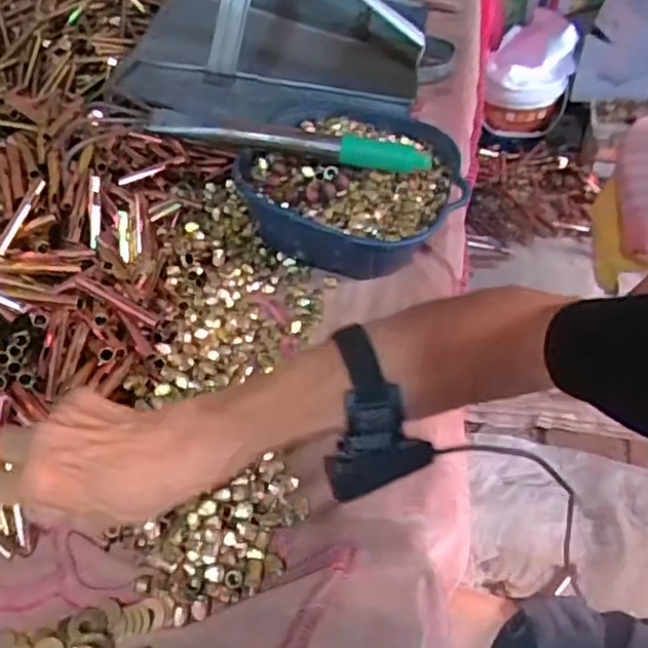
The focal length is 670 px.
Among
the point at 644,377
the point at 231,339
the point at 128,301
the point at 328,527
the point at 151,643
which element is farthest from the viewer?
the point at 231,339

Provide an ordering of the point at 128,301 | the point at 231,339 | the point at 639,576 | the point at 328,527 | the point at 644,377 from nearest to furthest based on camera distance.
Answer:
the point at 644,377
the point at 328,527
the point at 128,301
the point at 231,339
the point at 639,576

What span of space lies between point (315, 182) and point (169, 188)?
160 mm

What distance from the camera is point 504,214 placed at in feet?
5.003

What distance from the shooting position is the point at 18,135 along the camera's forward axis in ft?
2.207

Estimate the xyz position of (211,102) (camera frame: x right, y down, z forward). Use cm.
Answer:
(-13.6, -26.6, 78.8)

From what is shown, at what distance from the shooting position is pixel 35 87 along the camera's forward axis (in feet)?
2.939

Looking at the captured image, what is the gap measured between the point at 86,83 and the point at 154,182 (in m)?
0.306

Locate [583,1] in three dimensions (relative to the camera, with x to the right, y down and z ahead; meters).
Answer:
(0.639, -0.801, 1.713)

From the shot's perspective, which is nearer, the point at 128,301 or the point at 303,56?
the point at 128,301

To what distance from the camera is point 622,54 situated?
163.1 cm

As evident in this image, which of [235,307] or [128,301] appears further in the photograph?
[235,307]

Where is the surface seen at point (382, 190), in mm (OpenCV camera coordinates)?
(55, -130, 652)

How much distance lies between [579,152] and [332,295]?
51.11 inches

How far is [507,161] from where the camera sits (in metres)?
1.643

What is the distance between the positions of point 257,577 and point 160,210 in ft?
1.213

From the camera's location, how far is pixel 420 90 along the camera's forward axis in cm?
92.9

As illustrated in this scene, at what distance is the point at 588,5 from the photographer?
171.7 centimetres

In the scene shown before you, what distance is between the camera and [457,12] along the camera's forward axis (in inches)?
47.90

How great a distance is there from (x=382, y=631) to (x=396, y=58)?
2.789ft

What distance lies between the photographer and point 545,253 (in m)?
1.445

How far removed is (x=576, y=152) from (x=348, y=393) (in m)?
1.538

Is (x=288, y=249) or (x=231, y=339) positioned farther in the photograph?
(x=288, y=249)
